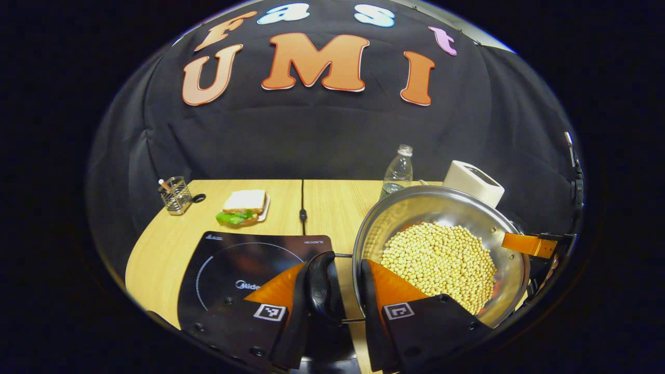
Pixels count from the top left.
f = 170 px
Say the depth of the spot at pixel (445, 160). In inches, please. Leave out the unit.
28.2
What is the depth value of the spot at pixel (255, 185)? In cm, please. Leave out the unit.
57.4
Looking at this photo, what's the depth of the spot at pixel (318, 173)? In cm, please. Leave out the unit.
70.0
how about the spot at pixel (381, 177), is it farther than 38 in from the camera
no
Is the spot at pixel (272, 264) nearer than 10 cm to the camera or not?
no
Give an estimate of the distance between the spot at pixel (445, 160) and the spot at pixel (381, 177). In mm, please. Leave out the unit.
383
